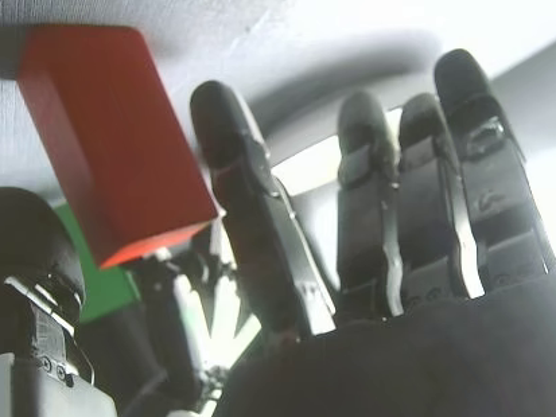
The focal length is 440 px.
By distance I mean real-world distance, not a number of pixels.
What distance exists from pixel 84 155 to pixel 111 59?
0.098ft

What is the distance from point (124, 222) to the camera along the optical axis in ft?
0.396

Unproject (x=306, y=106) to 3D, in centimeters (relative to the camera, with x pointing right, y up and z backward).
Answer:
(1.8, 6.1, -27.7)

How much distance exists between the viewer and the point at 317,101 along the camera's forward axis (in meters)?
0.276

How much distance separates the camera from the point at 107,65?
0.133m

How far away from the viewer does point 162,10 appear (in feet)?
0.457

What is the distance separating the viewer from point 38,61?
0.421 feet

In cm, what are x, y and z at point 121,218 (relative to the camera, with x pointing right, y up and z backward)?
(-3.9, -0.3, -12.1)

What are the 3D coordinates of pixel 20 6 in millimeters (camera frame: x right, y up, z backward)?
(-59, 47, -118)

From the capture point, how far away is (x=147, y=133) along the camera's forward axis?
132 mm

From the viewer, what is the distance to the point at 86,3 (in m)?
0.125

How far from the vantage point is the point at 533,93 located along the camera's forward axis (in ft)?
1.507

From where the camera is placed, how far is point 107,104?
0.129 m
